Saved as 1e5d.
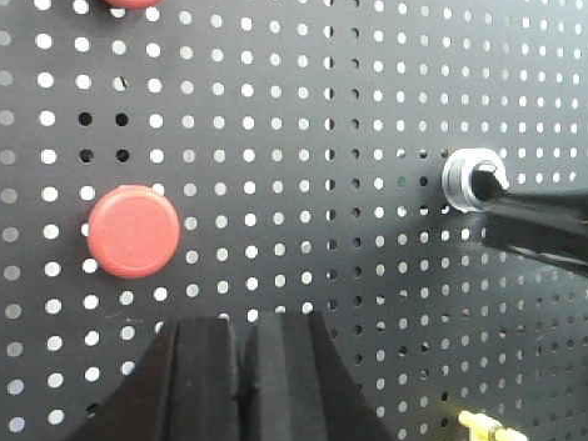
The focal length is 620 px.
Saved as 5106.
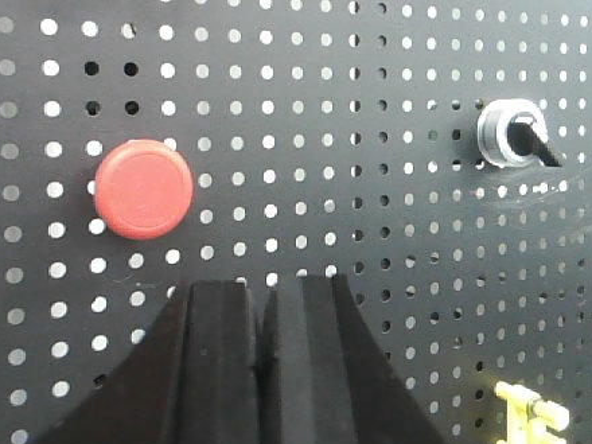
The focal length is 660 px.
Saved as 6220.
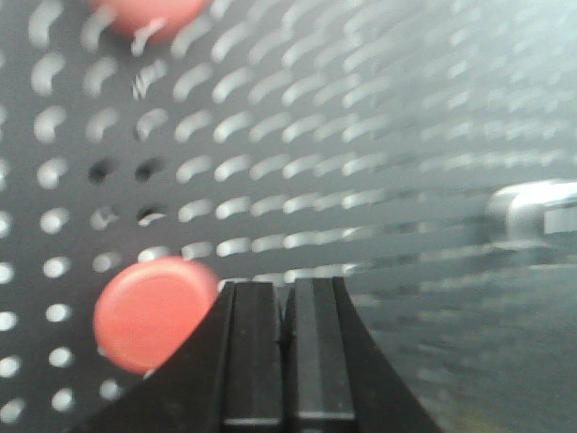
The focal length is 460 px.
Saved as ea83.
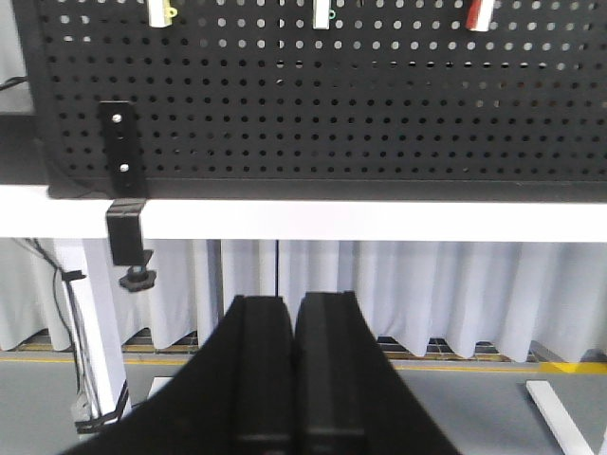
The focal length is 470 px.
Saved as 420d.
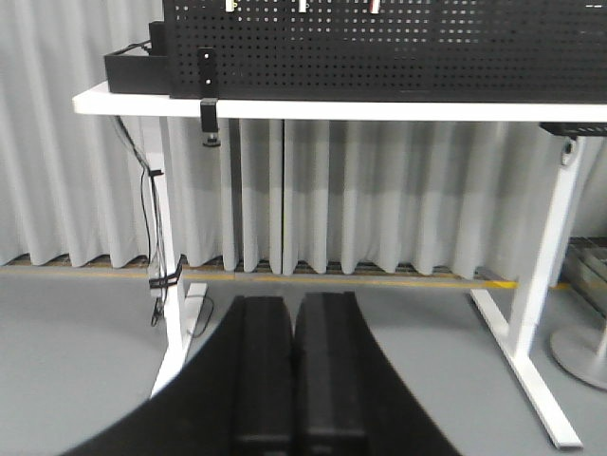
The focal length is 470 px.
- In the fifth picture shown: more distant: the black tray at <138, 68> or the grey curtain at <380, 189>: the grey curtain
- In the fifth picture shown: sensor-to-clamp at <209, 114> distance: 89 cm
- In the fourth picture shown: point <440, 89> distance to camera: 41 cm
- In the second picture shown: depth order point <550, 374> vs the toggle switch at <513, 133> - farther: point <550, 374>
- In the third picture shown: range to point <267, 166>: 21 cm
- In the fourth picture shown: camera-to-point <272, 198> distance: 46 cm
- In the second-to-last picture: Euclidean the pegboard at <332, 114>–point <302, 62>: 5 cm
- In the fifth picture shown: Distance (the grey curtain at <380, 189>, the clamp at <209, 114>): 99 cm
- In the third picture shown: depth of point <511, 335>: 29 cm
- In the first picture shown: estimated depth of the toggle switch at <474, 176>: 36 cm
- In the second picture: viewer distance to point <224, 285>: 11 cm
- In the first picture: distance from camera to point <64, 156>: 26 cm
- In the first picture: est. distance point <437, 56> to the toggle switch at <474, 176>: 7 cm
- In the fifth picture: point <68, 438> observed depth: 117 cm
